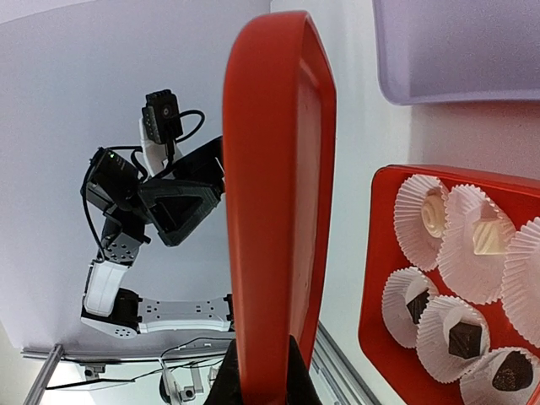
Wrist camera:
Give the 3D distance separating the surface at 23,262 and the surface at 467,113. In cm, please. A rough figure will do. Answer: Roughly 101 cm.
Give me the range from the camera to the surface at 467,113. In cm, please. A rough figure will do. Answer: Approximately 18 cm.
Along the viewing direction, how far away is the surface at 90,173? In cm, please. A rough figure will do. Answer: Estimated at 30 cm.
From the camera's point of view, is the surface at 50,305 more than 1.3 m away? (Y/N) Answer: N
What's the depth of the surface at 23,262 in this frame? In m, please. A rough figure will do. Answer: I'd say 0.64 m.
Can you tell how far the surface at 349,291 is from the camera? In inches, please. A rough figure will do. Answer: The depth is 16 in.
